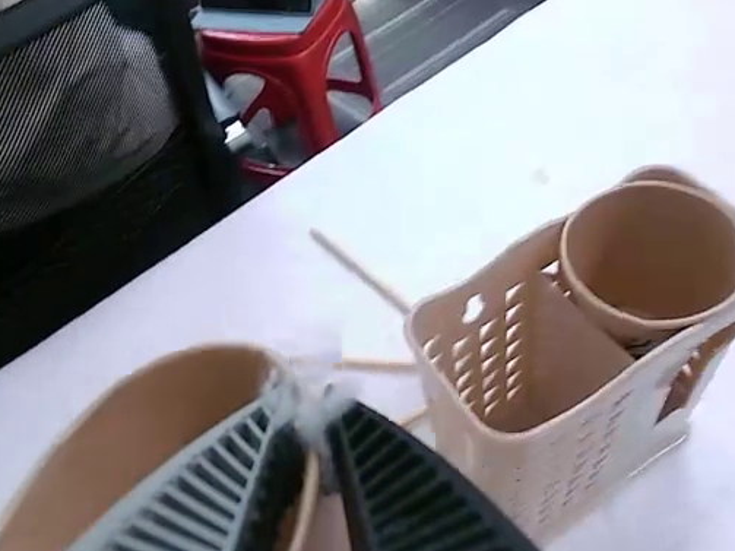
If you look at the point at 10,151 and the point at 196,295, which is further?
the point at 10,151

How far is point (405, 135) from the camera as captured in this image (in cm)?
58.7

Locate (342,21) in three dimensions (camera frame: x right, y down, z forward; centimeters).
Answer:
(-5.3, -54.1, 141.2)

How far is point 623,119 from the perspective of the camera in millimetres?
553

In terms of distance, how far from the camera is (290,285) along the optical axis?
50.2cm

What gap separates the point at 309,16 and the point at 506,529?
135.8cm

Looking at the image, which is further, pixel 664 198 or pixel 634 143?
pixel 634 143

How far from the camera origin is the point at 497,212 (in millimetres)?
514

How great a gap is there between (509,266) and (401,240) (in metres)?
0.22

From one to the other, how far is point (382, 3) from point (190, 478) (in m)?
2.28

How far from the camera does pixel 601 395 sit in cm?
25.0

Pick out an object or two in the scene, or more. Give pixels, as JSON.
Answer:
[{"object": "brown paper cup", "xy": [122, 434]}]

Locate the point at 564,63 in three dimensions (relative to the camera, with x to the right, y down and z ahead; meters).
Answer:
(0.178, -0.192, 0.608)

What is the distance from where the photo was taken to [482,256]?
490mm

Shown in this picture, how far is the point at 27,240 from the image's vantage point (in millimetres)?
697

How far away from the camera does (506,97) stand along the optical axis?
0.59 metres

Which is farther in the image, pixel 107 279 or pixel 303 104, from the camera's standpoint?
pixel 303 104

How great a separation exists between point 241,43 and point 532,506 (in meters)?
1.21
